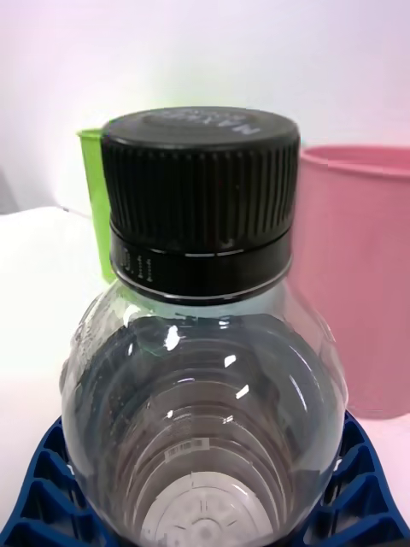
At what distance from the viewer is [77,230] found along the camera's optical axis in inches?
29.41

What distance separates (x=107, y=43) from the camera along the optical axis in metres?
0.563

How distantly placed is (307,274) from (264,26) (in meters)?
0.313

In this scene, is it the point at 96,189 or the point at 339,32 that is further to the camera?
the point at 96,189

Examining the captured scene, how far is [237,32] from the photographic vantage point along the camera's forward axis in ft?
1.362

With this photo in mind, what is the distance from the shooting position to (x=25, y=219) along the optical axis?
82.3 centimetres

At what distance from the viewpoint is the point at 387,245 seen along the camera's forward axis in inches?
9.06

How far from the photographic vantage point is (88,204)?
2.579ft

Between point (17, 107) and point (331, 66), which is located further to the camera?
point (17, 107)

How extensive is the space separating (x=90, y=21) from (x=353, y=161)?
52.6 cm

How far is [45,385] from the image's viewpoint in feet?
1.112

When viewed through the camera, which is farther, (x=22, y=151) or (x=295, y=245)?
(x=22, y=151)

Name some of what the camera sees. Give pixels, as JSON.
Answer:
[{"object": "ridged matt black cap", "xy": [202, 188]}, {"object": "PET bottle", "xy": [206, 402]}]

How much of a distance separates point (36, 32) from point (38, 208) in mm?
399

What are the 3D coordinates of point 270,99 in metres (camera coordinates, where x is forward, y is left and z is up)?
(0.418, -0.086, 0.222)

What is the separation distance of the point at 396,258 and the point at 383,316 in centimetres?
4.9

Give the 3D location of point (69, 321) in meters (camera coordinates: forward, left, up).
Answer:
(0.439, 0.173, -0.060)

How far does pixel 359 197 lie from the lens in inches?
8.95
